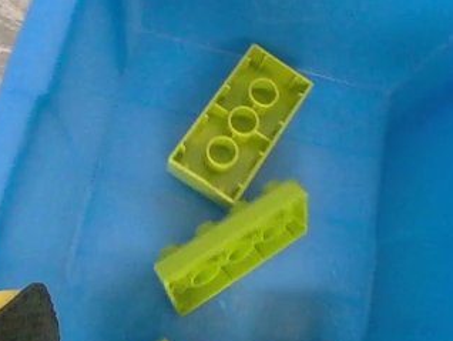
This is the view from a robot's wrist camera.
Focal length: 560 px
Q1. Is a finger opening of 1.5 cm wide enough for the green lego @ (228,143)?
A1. no

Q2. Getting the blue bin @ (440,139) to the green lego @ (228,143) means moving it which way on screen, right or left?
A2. left

